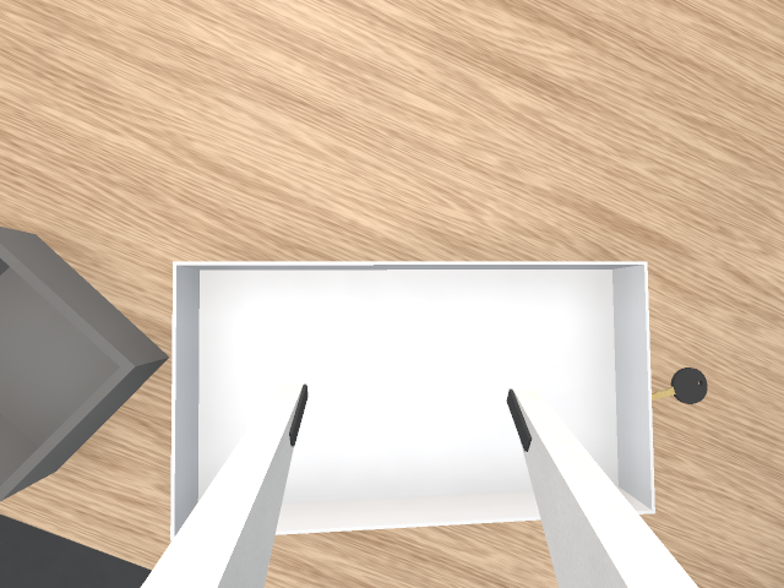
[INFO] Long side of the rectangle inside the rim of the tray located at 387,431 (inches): 12
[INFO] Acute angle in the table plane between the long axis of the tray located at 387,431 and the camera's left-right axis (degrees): 1
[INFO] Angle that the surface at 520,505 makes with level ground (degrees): 90
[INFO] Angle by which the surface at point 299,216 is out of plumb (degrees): 90
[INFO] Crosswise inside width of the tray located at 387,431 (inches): 7
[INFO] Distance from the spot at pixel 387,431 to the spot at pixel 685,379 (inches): 9
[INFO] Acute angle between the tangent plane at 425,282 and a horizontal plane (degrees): 0
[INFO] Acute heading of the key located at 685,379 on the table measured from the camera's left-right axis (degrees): 23
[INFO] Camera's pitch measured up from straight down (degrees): 5
